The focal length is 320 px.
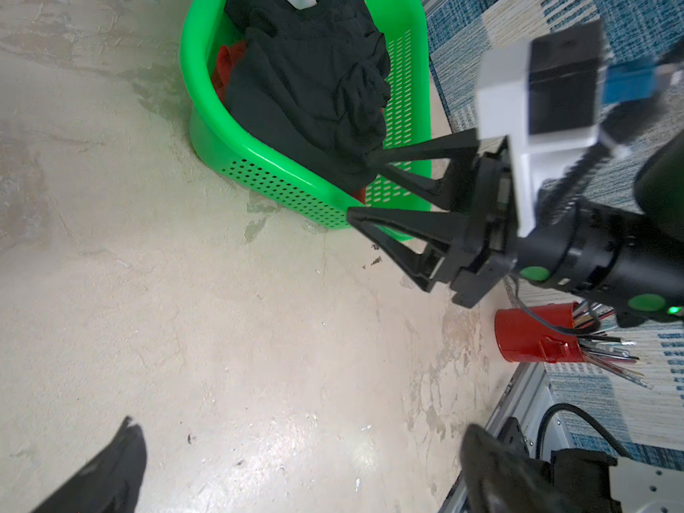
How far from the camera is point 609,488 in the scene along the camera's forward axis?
1.314 ft

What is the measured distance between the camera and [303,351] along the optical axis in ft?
1.04

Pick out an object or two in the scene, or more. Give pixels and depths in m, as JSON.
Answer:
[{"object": "red t-shirt", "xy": [227, 67], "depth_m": 0.275}]

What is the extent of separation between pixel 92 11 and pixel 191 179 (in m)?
0.15

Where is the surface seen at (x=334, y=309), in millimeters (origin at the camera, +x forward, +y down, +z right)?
(356, 54, -11)

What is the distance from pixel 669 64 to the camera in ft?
0.47

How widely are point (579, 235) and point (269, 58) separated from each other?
268 millimetres

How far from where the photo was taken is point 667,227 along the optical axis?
0.19 m

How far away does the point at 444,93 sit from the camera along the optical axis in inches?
28.89

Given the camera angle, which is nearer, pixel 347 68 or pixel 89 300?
pixel 89 300

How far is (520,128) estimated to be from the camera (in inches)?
6.32

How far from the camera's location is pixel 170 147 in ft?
0.87

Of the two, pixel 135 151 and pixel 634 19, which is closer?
pixel 135 151

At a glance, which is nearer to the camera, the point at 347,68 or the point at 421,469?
the point at 347,68

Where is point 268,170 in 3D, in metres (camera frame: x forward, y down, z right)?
(0.238, -0.061, -0.057)

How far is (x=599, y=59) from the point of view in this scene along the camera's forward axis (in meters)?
0.14

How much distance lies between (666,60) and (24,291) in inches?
13.51

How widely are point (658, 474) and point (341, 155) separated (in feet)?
1.53
